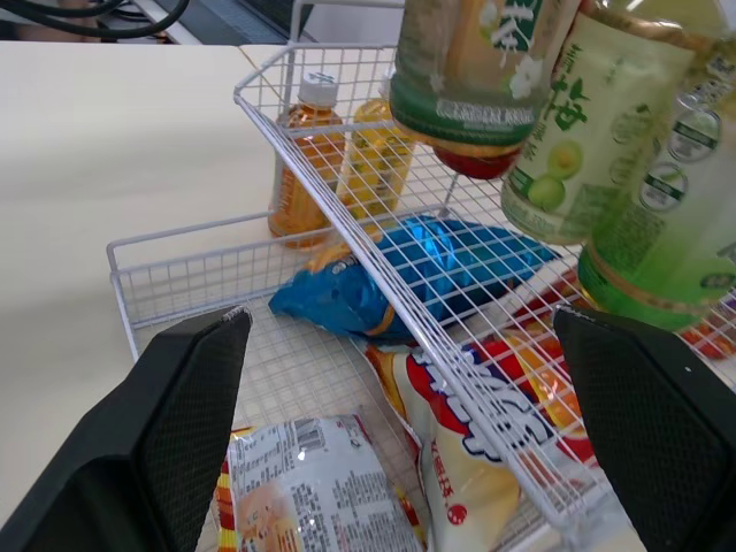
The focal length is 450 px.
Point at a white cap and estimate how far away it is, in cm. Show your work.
Position in the image: (317, 91)
Edge pixels: (300, 85), (337, 93)
Apparent span = √((337 − 300)² + (93 − 85)²) = 38 px
Physical span ≈ 2.8 cm
Depth = focal length × physical span / apparent span = 450 × 2.8 / 38 = 33.2 cm
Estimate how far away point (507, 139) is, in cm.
19.5
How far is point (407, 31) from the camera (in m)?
0.185
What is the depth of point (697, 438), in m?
0.061
